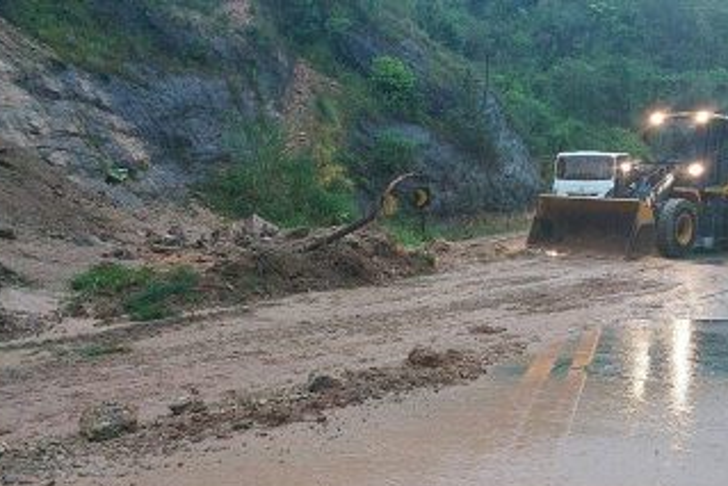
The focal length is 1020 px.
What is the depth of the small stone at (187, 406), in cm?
727.3
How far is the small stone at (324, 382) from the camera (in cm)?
796.7
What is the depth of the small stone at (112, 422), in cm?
665.0
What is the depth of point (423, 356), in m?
9.055
